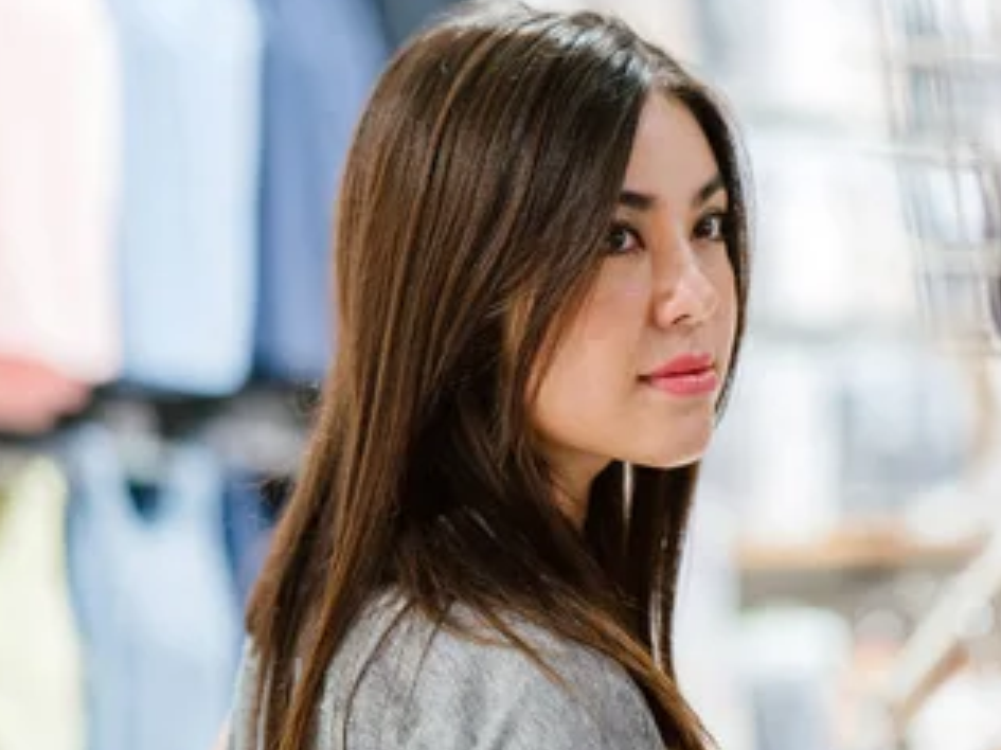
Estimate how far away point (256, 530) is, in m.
3.189
